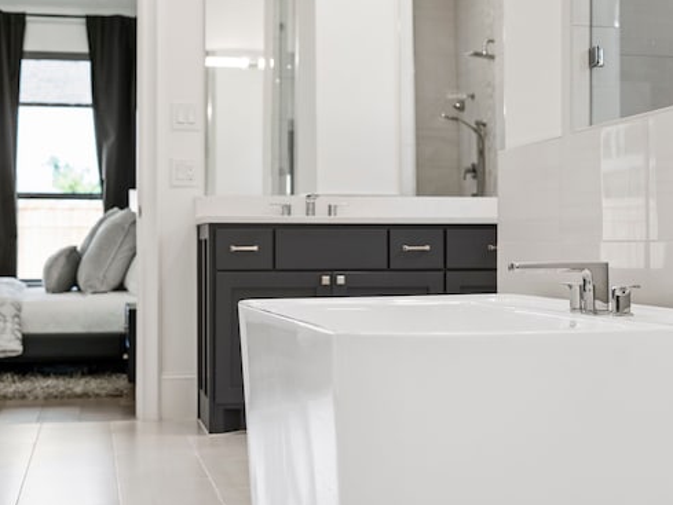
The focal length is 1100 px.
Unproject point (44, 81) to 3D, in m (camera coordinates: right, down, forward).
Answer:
(-2.17, -1.27, 8.23)

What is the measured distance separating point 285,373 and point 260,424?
431 millimetres

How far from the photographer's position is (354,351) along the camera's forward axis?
65.9 inches

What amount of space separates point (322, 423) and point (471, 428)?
0.81 ft

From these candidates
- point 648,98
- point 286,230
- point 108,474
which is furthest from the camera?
point 286,230

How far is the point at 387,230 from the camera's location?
423 cm

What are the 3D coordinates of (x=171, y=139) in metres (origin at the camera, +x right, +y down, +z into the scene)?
(-0.68, -0.47, 4.57)

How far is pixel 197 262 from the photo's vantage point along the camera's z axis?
15.0 feet

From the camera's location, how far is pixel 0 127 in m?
8.01

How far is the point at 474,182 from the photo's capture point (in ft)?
16.0

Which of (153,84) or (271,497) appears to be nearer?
(271,497)

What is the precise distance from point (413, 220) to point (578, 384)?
99.2 inches

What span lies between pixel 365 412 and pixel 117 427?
2861 mm

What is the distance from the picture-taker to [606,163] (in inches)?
100

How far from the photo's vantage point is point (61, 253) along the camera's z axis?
20.4 ft

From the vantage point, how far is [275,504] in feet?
7.75

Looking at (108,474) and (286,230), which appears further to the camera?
(286,230)

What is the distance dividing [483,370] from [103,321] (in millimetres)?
4062

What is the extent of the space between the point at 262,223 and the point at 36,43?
184 inches

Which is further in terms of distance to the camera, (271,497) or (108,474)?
(108,474)

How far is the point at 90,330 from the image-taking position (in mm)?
5503

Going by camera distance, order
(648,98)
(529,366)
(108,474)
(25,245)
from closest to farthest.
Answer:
(529,366), (648,98), (108,474), (25,245)

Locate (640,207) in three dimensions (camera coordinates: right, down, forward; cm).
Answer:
(67, -10, 239)
